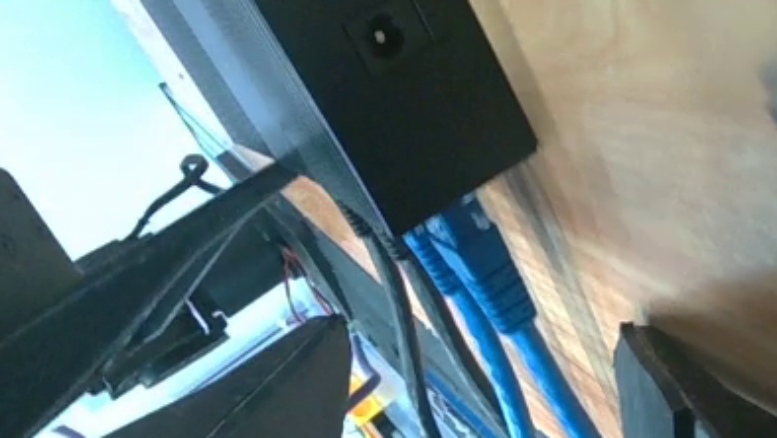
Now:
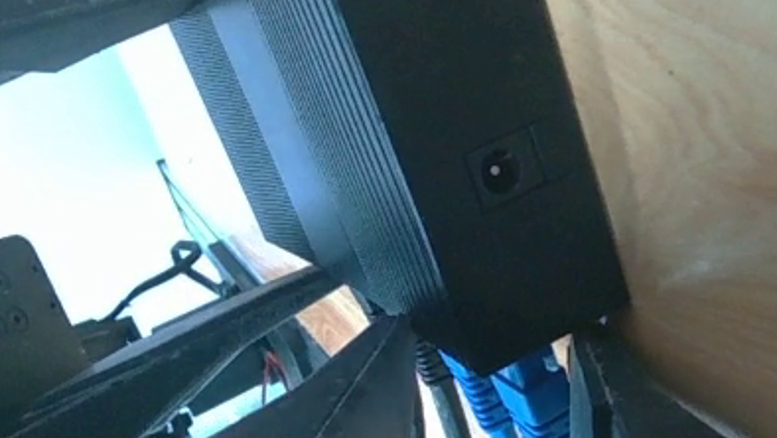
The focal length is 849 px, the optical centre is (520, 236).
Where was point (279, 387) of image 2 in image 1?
[300, 278]
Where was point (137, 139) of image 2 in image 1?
[132, 63]
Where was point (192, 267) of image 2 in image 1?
[201, 178]
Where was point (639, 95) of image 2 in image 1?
out of view
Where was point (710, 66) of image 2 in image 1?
out of view
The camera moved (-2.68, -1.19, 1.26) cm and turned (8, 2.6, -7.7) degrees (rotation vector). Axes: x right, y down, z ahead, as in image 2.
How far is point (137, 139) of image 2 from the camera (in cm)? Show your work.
Same point in image 1: (132, 63)
Lens distortion: small
With the camera's turn undone = (132, 63) rotated by (-8, -2.6, 7.7) degrees = (113, 129)
Disparity in x = 113 − 137 = -24 px
Pixels from centre = 113 − 520 = -407 px
Depth = (focal length × move right − pixels from centre × move ahead) ÷ disparity = (849 × (-2.68) − (-407) × 1.26) ÷ (-24) = (-2275.32 − (-512.82)) ÷ (-24) = -1762.5 ÷ (-24) = 73.4 cm
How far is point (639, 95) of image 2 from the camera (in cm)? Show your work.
Same point in image 1: out of view, so can't triangulate
Estimated depth ≈ 11.0 cm
